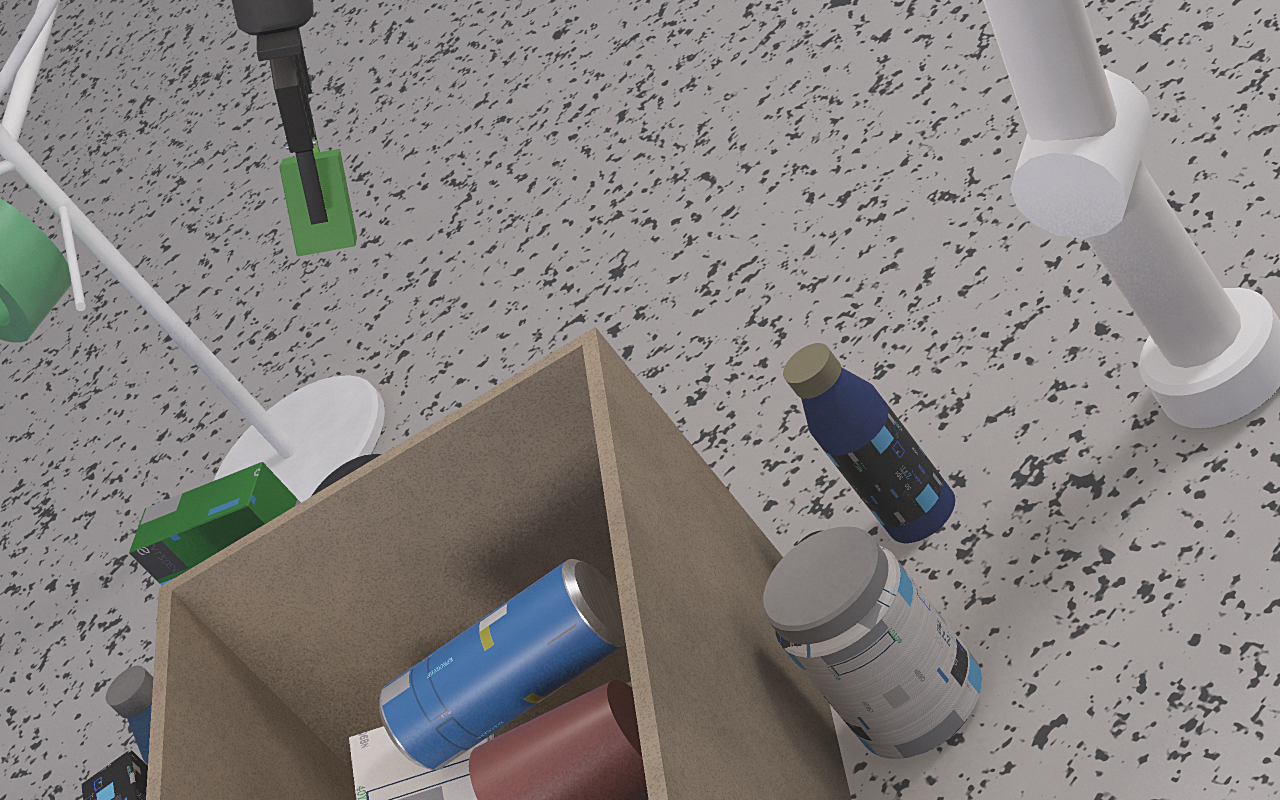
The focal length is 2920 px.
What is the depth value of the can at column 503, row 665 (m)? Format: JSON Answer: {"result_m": 1.50}
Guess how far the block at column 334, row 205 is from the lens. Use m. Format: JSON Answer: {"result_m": 1.73}
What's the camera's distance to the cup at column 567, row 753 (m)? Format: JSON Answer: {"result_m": 1.42}
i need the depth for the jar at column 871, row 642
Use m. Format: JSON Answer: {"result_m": 1.49}
